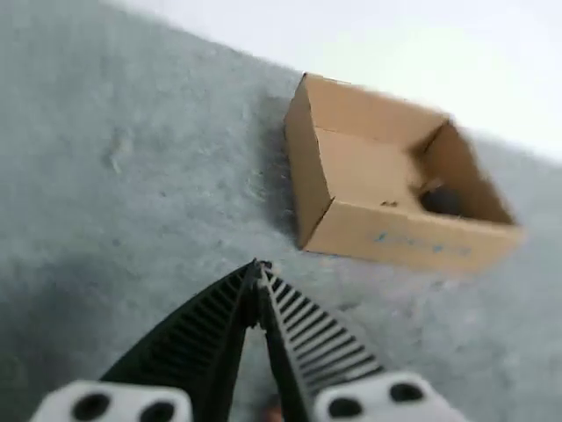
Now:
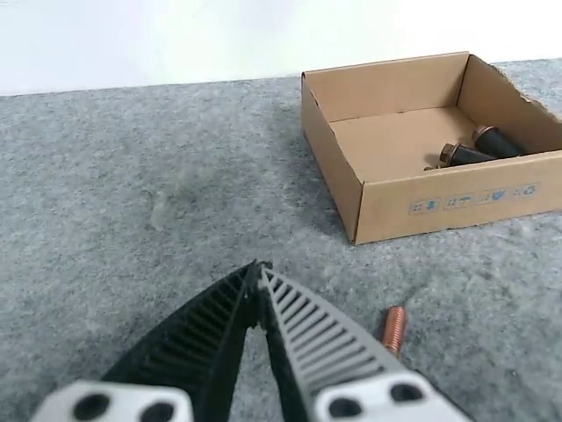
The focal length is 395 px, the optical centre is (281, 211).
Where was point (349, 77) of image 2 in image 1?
[344, 94]
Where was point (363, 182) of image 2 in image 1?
[332, 197]
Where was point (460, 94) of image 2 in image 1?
[429, 146]
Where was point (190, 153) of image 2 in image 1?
[168, 103]
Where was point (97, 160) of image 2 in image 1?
[66, 74]
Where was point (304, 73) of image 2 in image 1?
[306, 74]
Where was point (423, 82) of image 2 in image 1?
[404, 123]
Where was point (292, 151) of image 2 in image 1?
[268, 142]
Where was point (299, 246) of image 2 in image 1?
[252, 236]
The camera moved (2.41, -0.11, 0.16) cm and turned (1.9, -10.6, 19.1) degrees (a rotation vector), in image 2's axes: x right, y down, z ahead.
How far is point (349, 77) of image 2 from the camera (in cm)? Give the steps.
Match in image 1: (344, 94)
Lens distortion: small
With the camera's turn undone = (344, 94) rotated by (-1.9, 10.6, -19.1) degrees = (378, 77)
Parallax in x = 378 − 349 = 29 px
Pixels from centre = 378 − 281 = 97 px
Depth = (focal length × move right − pixels from centre × move ahead) ÷ parallax = (395 × 2.41 − 97 × 0.16) ÷ 29 = (951.95 − 15.52) ÷ 29 = 936.43 ÷ 29 = 32.3 cm
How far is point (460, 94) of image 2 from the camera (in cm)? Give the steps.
Match in image 1: (429, 146)
Lens distortion: small
With the camera's turn undone = (429, 146) rotated by (-1.9, 10.6, -19.1) degrees = (486, 93)
Parallax in x = 486 − 460 = 26 px
Pixels from centre = 486 − 281 = 205 px
Depth = (focal length × move right − pixels from centre × move ahead) ÷ parallax = (395 × 2.41 − 205 × 0.16) ÷ 26 = (951.95 − 32.8) ÷ 26 = 919.15 ÷ 26 = 35.4 cm
